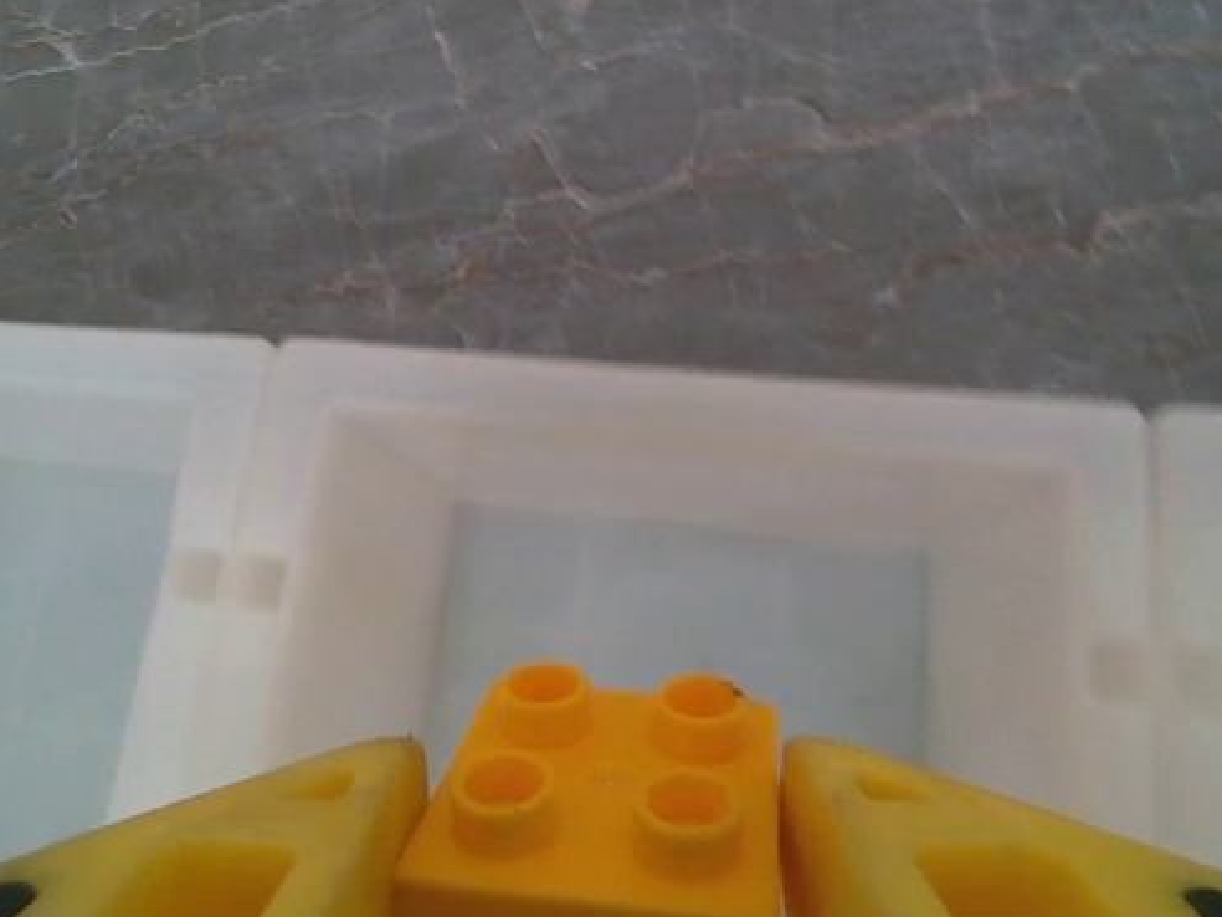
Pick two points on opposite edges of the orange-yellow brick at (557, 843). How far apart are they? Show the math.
Actual size ≈ 3.0 cm
Endpoints: (411, 843), (778, 843)
Apparent size = 778 - 411 = 367 px
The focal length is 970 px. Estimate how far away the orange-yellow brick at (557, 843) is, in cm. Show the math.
Distance = focal length · actual size / apparent size = 970 · 3.0 / 367 = 7.9 cm
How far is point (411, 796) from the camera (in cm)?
8.4
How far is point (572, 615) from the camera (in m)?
0.201
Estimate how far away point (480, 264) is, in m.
0.228
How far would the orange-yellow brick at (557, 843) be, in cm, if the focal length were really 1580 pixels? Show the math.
Distance = focal length · actual size / apparent size = 1580 · 3.0 / 367 = 12.9 cm
